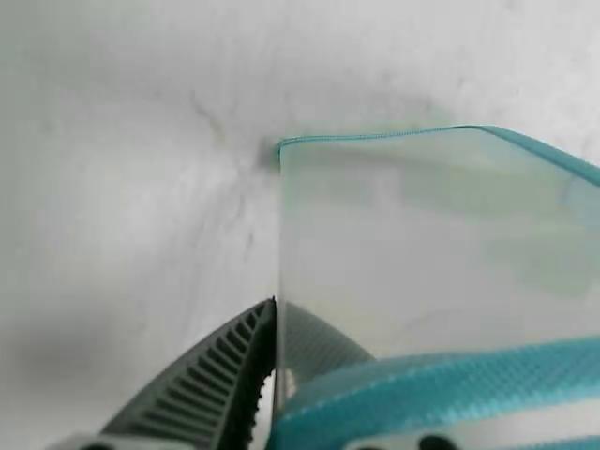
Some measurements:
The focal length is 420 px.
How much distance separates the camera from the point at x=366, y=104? 25.6cm
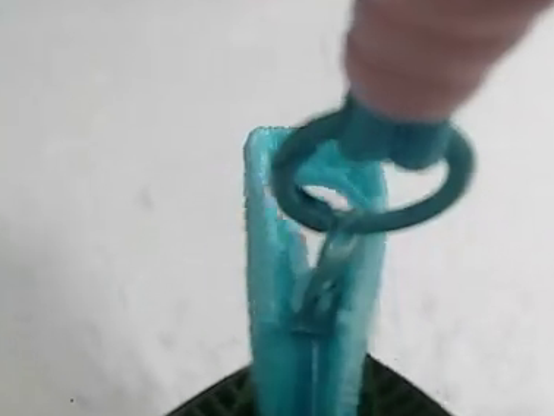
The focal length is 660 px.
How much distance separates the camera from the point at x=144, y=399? 30.5cm
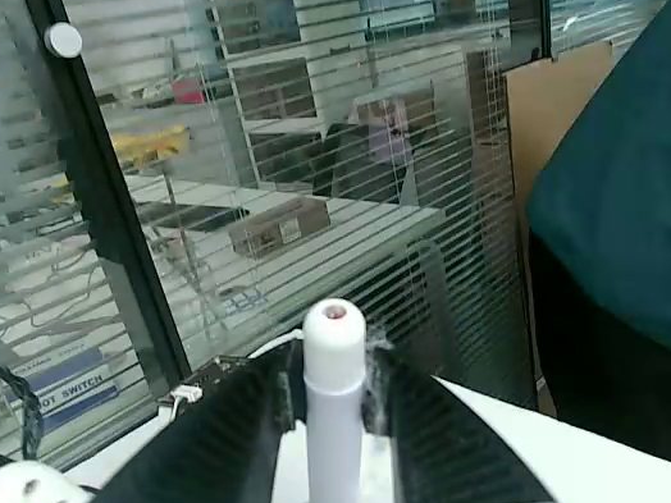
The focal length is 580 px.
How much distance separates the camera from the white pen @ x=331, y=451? 14.1cm
